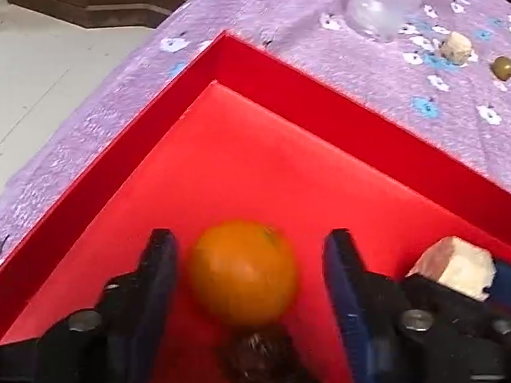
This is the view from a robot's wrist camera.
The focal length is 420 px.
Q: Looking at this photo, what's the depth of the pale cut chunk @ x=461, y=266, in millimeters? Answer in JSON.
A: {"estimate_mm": 139}
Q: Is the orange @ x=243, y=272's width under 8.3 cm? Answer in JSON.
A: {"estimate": true}
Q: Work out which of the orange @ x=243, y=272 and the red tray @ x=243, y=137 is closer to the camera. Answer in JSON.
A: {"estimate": "orange"}
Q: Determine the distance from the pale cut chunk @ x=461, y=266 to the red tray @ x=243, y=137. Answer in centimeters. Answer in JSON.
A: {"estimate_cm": 12.0}
